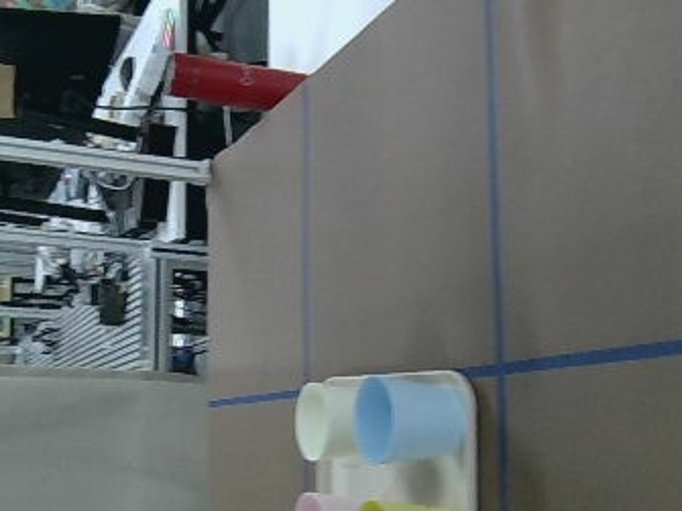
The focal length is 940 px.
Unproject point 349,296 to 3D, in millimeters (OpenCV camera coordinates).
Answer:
(9, 46, 1054)

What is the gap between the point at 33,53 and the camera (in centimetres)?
217.4

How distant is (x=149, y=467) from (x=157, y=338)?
11.22 inches

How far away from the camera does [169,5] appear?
7.534 ft

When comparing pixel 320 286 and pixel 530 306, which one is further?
pixel 320 286

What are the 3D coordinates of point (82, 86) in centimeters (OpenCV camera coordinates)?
(-63.5, -41.5, 229.9)

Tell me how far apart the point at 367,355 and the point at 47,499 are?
1.153m

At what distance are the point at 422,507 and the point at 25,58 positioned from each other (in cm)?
173.2

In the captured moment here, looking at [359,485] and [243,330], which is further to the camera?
[243,330]

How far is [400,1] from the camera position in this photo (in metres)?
1.005

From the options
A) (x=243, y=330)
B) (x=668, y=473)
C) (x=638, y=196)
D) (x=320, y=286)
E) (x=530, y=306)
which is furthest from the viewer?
(x=243, y=330)

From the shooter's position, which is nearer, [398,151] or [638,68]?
[638,68]

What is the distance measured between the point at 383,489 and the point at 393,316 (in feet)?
0.572

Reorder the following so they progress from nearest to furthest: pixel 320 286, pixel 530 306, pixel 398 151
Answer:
pixel 530 306
pixel 398 151
pixel 320 286

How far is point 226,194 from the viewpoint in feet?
4.845

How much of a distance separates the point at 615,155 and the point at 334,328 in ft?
1.524

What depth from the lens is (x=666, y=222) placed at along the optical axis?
0.638 metres

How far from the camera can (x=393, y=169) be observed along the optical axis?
986 millimetres

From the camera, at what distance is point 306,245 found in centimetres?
117.4

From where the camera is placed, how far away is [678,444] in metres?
0.608

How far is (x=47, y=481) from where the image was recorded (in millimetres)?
1882

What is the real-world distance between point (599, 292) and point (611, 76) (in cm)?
15.4

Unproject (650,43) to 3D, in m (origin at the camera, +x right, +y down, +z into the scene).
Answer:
(0.208, -0.142, 0.670)
